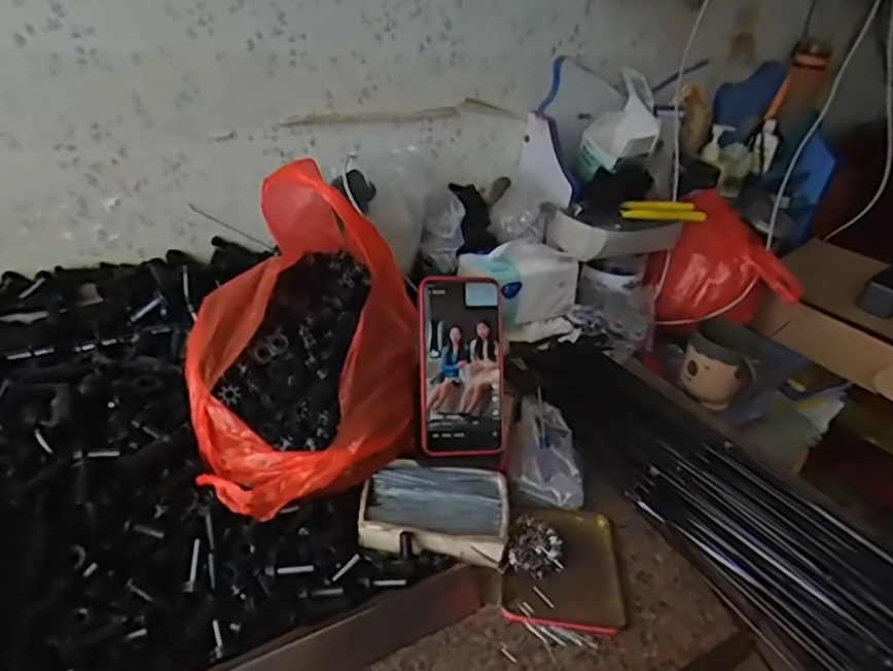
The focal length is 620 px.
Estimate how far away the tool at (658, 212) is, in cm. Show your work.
Edges: (619, 210), (705, 213)
Actual span parallel to the image plane ~ 12.6 cm
Span in pixels = sqrt((705 - 619)**2 + (213 - 210)**2) = 86 px
Depth = focal length * actual span / span in pixels = 620 * 12.6 / 86 = 90.8 cm
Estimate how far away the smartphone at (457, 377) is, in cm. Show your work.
Edges: (462, 276), (464, 456)
Actual span parallel to the image plane ~ 16.7 cm
Span in pixels = sqrt((464 - 462)**2 + (456 - 276)**2) = 180 px
Depth = focal length * actual span / span in pixels = 620 * 16.7 / 180 = 57.5 cm
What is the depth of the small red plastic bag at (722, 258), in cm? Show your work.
Edges: (642, 281), (798, 281)
Actual span parallel to the image plane ~ 23.8 cm
Span in pixels = 798 - 642 = 156 px
Depth = focal length * actual span / span in pixels = 620 * 23.8 / 156 = 94.6 cm
